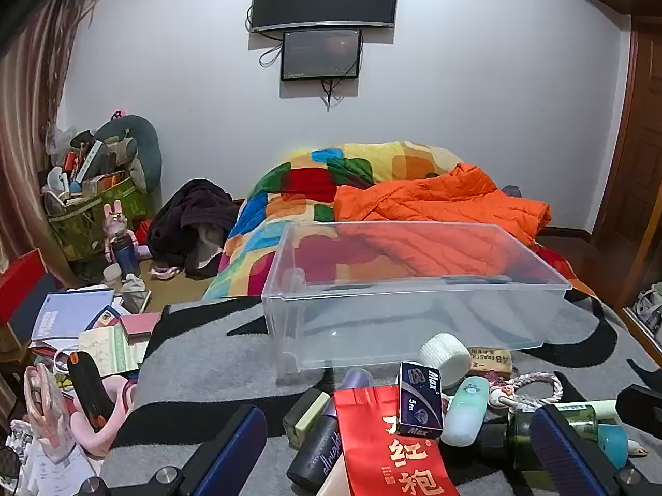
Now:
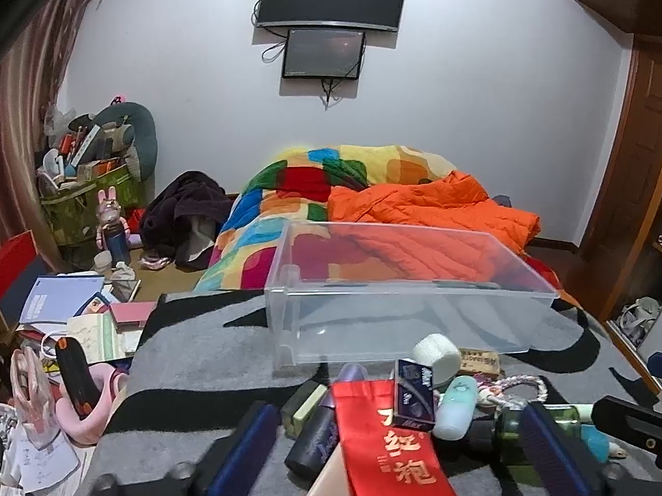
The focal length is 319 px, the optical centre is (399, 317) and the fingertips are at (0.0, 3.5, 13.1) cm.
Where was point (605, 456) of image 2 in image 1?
[624, 457]
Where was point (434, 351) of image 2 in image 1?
[442, 352]
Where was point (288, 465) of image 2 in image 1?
[290, 477]
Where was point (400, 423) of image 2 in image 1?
[406, 431]
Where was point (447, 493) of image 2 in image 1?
out of view
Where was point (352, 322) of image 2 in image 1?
[361, 324]
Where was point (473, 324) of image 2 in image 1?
[485, 320]
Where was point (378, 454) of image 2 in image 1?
[382, 464]
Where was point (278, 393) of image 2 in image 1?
[281, 402]
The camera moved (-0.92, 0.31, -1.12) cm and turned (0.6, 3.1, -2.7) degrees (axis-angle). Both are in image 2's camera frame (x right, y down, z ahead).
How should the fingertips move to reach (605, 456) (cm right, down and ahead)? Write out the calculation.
Same point in image 1: (624, 457)
Lens distortion: too large to triangulate
Estimated depth: about 16.9 cm
Right of the camera: about 14.2 cm
Down from the camera: about 9.6 cm
Offset = (right, down, depth) - fingertips = (14.2, 9.6, 16.9) - (0.0, 3.5, 13.1) = (14.2, 6.1, 3.8) cm
Between the fingers? no
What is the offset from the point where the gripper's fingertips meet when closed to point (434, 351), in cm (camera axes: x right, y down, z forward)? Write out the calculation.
Same point in image 1: (442, 352)
Lens distortion: small
Without the rotation = (442, 352) rotated by (-0.6, -3.1, 2.7) degrees = (423, 357)
Parallax in x = 423 - 434 = -11 px
Pixels from centre = 423 - 399 = 24 px
Depth = (focal length * move right - pixels from centre * move ahead) / parallax = (319 * (-0.92) - 24 * (-1.12)) / (-11) = (-293.48 - (-26.88)) / (-11) = -266.6 / (-11) = 24.2 cm
Right of the camera = (x - centre x) * depth / focal length = (434 - 399) * 24.2 / 319 = 2.7 cm
Down from the camera = (y - centre y) * depth / focal length = (351 - 317) * 24.2 / 319 = 2.6 cm
Offset = (right, down, depth) - fingertips = (2.7, 2.6, 24.2) - (0.0, 3.5, 13.1) = (2.7, -0.9, 11.1) cm
Between the fingers? no
